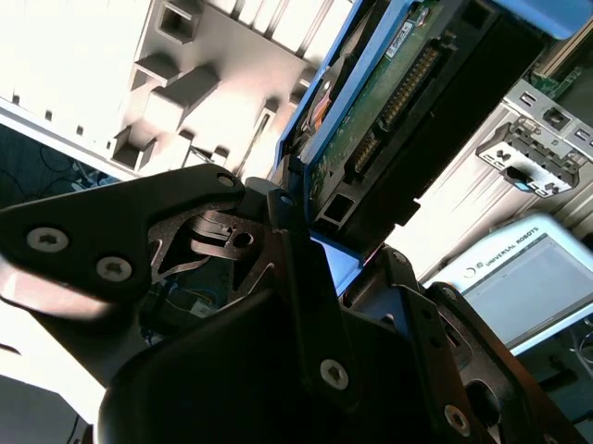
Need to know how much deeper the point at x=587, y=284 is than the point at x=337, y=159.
In this image, the point at x=587, y=284 is behind the point at x=337, y=159 by roughly 15.5 inches.

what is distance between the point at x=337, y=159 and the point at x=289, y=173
The point at x=337, y=159 and the point at x=289, y=173 are 1.0 inches apart.

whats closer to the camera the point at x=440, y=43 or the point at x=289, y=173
Looking at the point at x=440, y=43 and the point at x=289, y=173, the camera sits closer to the point at x=440, y=43.

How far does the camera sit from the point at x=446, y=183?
Measured from the camera, the point at x=446, y=183 is 18.9 inches away.

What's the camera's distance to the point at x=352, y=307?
As far as I can tell, the point at x=352, y=307 is 5.0 inches from the camera.

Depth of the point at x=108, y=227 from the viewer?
The point at x=108, y=227 lies at roughly 3.0 inches from the camera.

